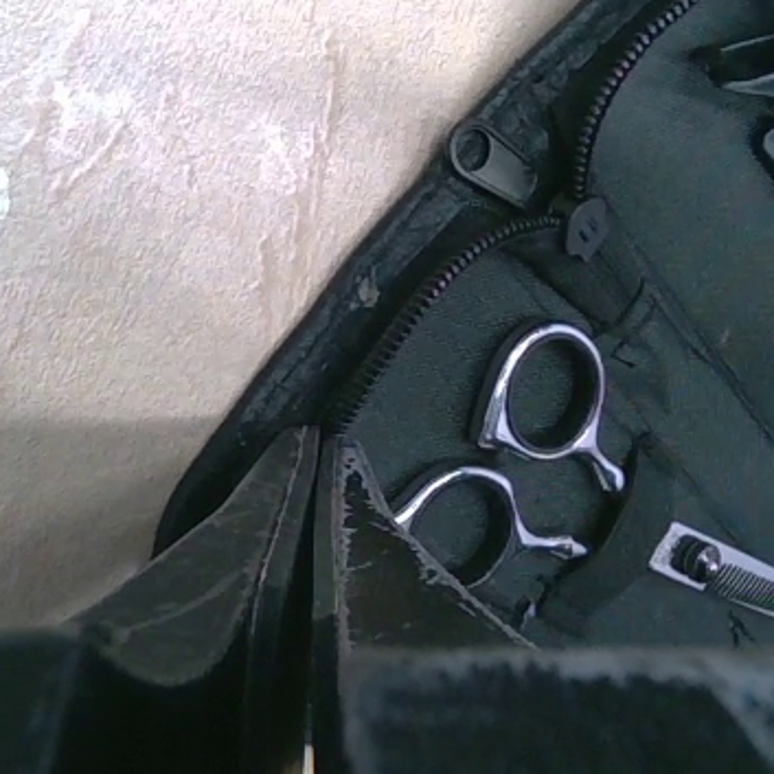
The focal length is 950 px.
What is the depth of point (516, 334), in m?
0.170
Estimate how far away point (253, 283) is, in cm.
14.4
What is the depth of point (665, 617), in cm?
20.8
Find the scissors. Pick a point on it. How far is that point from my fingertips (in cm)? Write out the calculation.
Where the fingertips would meet: at (319, 454), depth ≈ 14.8 cm
Scissors: at (501, 435), depth ≈ 17.1 cm
Forward = object depth − fingertip depth = 17.1 − 14.8 = 2.3 cm
Right of the fingertips ≈ 3.2 cm
Down from the fingertips ≈ 0.0 cm
Distance = √(forward² + right² + down²) = √(2.3² + 3.2² + 0.0²) = 3.9 cm
